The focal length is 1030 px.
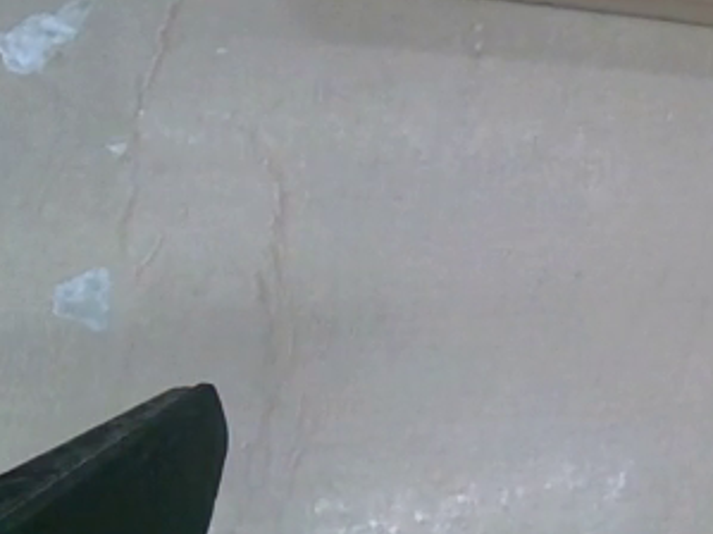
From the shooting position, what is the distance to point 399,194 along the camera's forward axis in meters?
0.319

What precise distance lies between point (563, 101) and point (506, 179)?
0.032 m

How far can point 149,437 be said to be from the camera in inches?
5.09

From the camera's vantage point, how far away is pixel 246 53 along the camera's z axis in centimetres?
30.5

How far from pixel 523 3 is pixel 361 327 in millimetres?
114

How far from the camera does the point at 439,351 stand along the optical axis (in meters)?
0.327

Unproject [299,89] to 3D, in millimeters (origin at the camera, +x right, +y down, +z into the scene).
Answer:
(-15, -52, 309)

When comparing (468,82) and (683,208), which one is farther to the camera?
(683,208)

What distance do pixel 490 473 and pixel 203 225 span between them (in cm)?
11.9

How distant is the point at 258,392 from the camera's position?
1.031 feet

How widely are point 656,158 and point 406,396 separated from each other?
0.380ft

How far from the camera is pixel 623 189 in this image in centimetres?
33.6

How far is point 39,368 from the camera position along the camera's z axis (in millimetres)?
300

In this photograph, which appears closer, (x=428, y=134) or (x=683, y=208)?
(x=428, y=134)

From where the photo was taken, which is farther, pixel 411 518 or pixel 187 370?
pixel 411 518

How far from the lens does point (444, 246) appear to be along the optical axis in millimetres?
324

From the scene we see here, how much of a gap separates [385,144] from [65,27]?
0.302 feet

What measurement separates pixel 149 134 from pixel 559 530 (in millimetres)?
181

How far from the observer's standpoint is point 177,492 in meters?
0.139

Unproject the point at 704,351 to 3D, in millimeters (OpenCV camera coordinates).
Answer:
(123, 30, 349)

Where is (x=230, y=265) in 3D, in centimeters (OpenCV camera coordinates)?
(-3.4, -0.1, 30.9)
